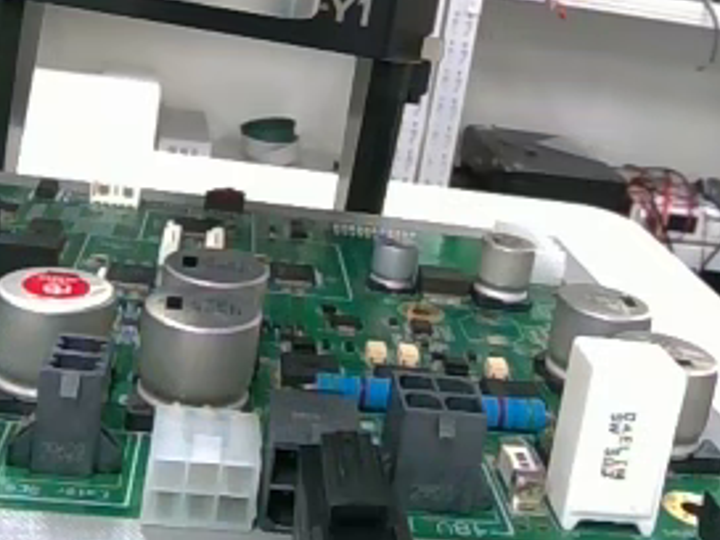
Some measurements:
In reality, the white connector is 1.5cm wide.
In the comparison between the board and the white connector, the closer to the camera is the white connector.
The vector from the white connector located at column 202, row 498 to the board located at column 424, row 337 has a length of 8.5cm.
